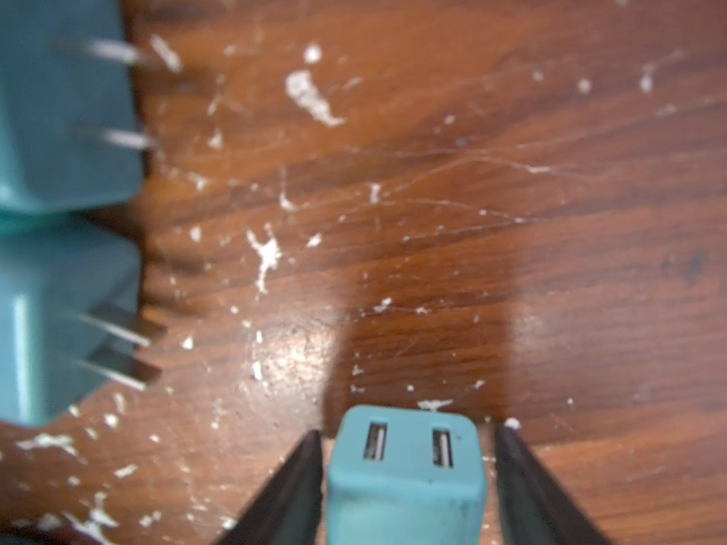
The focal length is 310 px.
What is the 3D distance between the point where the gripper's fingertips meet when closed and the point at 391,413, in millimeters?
14

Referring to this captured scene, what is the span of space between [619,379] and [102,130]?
138 mm

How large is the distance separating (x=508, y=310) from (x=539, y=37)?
0.059 metres

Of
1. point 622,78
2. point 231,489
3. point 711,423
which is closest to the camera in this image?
point 622,78

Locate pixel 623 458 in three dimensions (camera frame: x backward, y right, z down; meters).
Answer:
(-0.090, 0.084, 0.056)

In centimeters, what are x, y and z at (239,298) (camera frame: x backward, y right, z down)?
(-9.2, -3.5, 0.7)

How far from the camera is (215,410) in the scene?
0.107m

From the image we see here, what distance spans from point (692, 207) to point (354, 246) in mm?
82

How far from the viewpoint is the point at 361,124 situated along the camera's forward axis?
0.071 m

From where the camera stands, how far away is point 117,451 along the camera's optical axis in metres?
0.120

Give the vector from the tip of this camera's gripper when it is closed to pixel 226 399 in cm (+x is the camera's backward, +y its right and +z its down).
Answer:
(-1.1, -5.5, -1.2)

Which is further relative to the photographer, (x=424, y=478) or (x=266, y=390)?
(x=266, y=390)

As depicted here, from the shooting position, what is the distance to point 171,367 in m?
0.104

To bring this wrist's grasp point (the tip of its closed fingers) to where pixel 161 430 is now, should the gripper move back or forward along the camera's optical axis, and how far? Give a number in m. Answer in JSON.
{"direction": "forward", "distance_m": 0.019}

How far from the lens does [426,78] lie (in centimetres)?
6.6

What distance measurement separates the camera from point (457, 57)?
0.064 metres

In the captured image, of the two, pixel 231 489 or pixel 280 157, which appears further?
pixel 231 489

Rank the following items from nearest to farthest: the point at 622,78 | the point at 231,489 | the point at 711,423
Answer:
the point at 622,78, the point at 711,423, the point at 231,489

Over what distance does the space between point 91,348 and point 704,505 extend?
19.0 cm

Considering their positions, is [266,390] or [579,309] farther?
[266,390]

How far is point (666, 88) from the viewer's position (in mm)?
59

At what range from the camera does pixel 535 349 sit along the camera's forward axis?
0.271 ft

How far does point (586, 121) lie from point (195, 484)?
0.538ft

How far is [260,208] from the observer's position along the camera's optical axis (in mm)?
82

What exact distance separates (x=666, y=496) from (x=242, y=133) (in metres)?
0.167

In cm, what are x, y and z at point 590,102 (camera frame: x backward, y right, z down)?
(-6.2, 5.0, -3.5)

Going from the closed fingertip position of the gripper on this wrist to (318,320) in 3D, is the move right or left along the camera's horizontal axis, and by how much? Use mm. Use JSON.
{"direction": "left", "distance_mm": 23}
